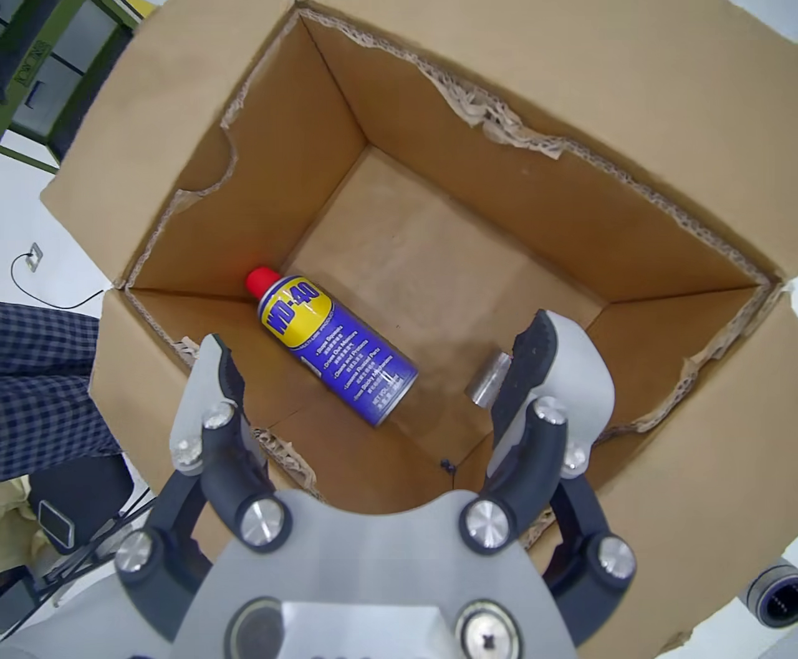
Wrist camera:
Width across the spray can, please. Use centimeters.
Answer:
6.2 centimeters.
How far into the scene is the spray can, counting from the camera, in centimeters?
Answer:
25.7 centimeters.
